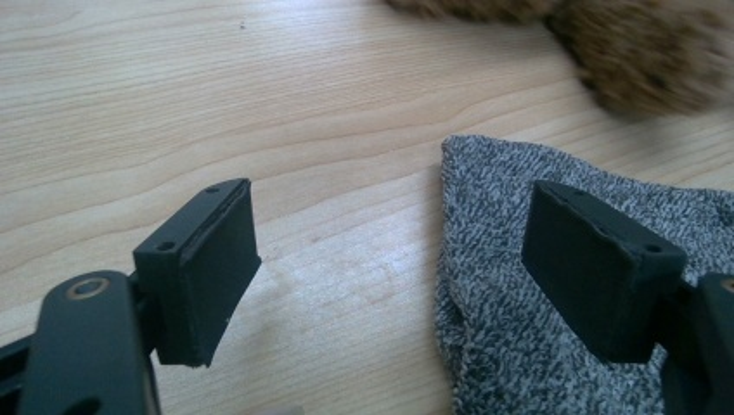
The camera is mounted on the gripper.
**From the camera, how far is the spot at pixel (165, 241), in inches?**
2.7 inches

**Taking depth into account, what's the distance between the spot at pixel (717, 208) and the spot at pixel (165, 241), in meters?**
0.205 meters

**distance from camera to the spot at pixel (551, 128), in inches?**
7.2 inches

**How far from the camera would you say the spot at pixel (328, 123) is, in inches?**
6.6 inches

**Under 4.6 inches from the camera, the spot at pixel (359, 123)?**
no

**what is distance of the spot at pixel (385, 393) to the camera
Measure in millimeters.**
118 millimeters

